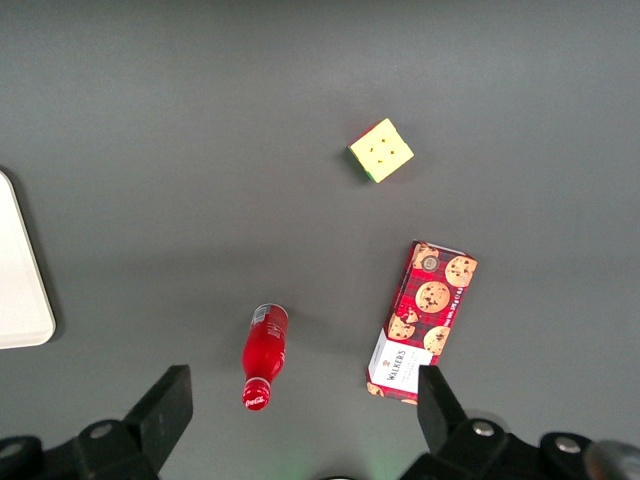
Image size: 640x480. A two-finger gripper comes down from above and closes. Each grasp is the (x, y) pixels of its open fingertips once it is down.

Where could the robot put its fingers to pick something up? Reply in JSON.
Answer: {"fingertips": [[354, 169], [401, 131]]}

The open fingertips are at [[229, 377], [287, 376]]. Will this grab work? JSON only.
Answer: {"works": true}

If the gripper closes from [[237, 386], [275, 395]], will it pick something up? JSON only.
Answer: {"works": true}

